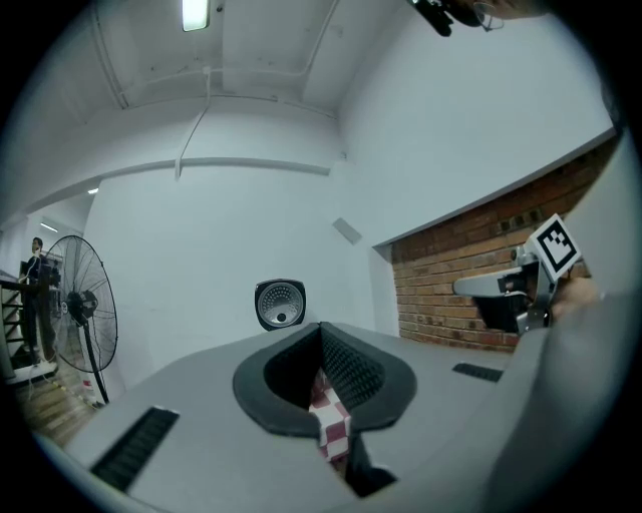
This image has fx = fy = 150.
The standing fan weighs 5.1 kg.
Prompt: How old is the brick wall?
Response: I can't tell the wall's age from the photo.

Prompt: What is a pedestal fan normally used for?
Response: It is used to move air and keep people cool.

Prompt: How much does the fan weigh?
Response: The fan weighs 5.1 kg.

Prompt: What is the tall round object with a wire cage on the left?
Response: A standing fan

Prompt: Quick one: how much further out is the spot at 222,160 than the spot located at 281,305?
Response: About 18.9 cm

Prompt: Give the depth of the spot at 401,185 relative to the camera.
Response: About 75.2 cm

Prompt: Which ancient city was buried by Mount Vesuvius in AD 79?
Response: Pompeii was buried by the eruption of Mount Vesuvius in AD 79.

